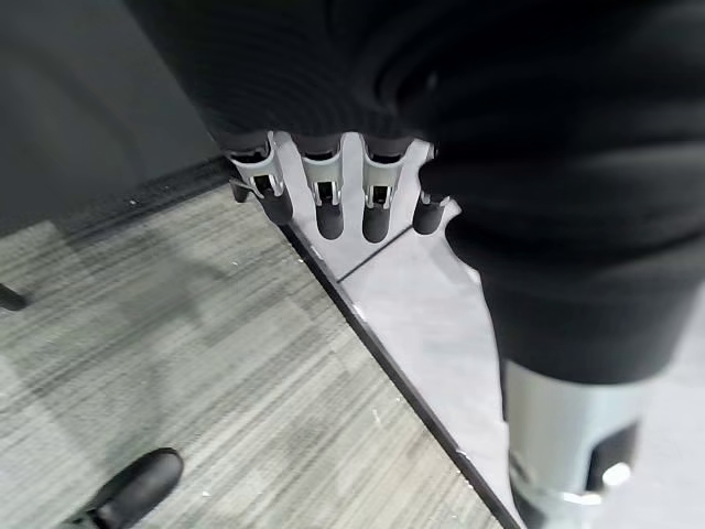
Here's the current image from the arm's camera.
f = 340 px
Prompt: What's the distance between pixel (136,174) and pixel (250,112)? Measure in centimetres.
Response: 25.8

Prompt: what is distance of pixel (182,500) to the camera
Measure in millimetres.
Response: 505

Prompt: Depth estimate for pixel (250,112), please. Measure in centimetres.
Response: 8.3

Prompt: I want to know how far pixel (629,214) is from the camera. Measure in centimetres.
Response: 5.6

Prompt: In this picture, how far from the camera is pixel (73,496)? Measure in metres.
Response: 0.451

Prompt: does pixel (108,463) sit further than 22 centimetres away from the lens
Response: Yes.

